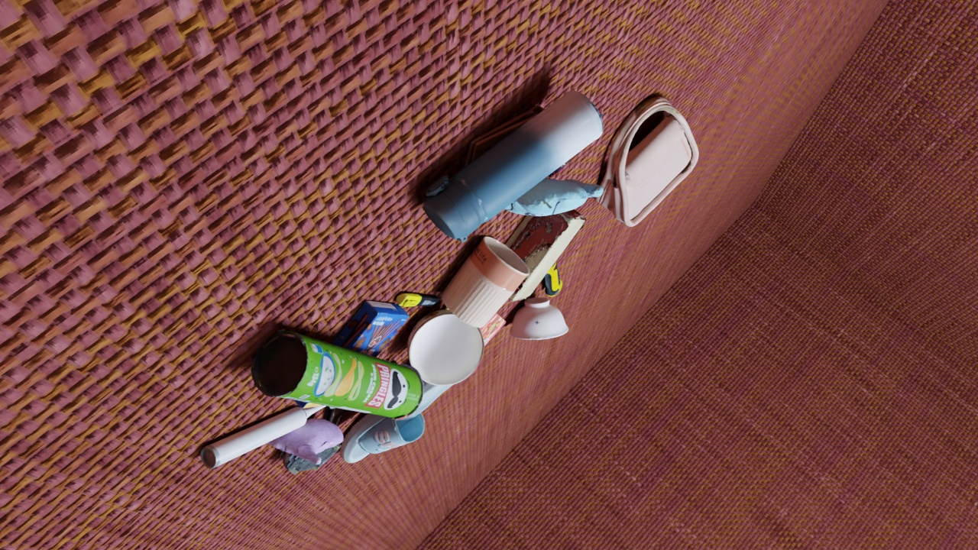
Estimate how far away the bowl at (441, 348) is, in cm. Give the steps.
Edges: (408, 346), (484, 346)
Actual size across the view ≈ 11.2 cm
Apparent size = 484 − 408 = 76 px
Focal length ≈ 700 px
Depth = focal length × actual size / apparent size = 700 × 11.2 / 76 = 103.2 cm
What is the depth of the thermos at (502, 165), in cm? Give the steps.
Edges: (434, 224), (593, 104)
Actual size across the view ≈ 22.0 cm
Apparent size = √((593 − 434)² + (224 − 104)²) = 199 px
Depth = focal length × actual size / apparent size = 700 × 22.0 / 199 = 77.4 cm
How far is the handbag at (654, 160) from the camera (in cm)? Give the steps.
Edges: (684, 117), (600, 202)
Actual size across the view ≈ 20.5 cm
Apparent size = √((684 − 600)² + (202 − 117)²) = 120 px
Depth = focal length × actual size / apparent size = 700 × 20.5 / 120 = 119.6 cm
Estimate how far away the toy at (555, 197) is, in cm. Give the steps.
Edges: (506, 208), (603, 191)
Actual size across the view ≈ 13.4 cm
Apparent size = √((603 − 506)² + (208 − 191)²) = 98 px
Depth = focal length × actual size / apparent size = 700 × 13.4 / 98 = 95.7 cm
